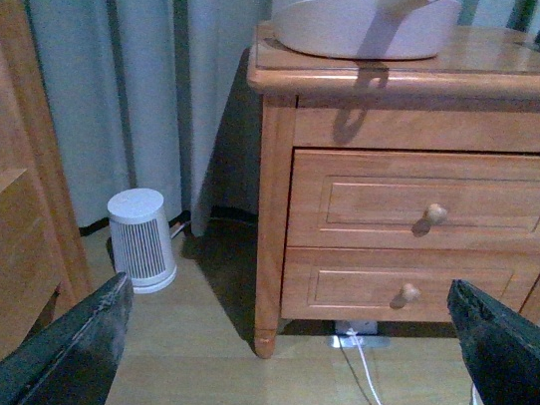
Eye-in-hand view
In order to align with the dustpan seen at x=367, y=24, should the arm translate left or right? Right
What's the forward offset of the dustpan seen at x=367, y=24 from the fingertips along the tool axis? 38.4 cm
